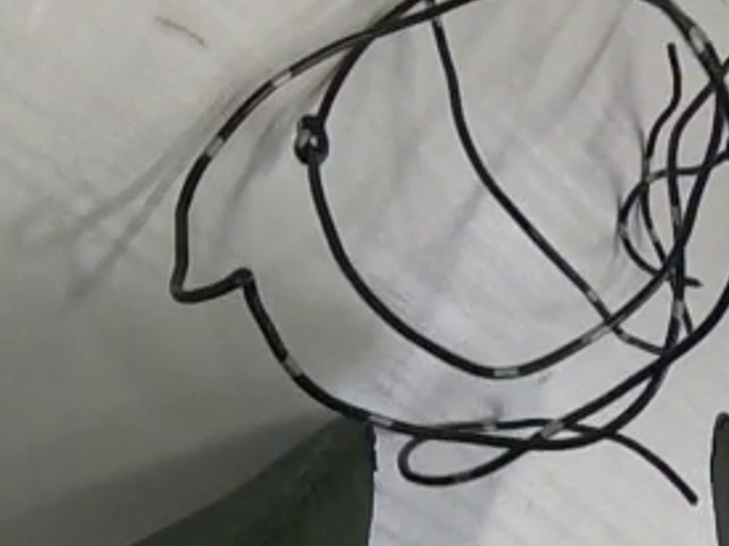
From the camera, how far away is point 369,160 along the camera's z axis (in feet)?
0.491

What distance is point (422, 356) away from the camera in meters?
0.161

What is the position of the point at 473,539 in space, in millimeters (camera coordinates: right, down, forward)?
(18, 45, 173)

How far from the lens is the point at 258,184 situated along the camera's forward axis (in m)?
0.140

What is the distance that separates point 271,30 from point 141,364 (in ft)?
0.148

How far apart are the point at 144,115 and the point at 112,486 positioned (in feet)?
0.149

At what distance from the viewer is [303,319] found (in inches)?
5.80

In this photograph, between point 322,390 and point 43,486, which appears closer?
point 43,486

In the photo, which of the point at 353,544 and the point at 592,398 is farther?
the point at 592,398

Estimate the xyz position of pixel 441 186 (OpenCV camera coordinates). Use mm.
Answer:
(12, -13, 158)

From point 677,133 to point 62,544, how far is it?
0.125 meters

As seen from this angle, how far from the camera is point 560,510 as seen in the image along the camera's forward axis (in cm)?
18.5

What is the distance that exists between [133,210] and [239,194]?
1.4 centimetres

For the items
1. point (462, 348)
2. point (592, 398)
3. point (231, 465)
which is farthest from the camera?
point (592, 398)

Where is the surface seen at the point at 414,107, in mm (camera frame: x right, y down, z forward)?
(8, -24, 153)

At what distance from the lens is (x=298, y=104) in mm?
142

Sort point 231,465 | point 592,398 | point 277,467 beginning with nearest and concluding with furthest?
point 277,467, point 231,465, point 592,398

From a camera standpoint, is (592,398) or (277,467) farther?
(592,398)

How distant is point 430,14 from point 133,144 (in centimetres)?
4.7

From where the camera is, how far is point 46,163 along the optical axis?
124mm

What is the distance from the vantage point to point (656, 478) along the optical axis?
0.662 ft

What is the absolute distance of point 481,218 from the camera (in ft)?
0.536
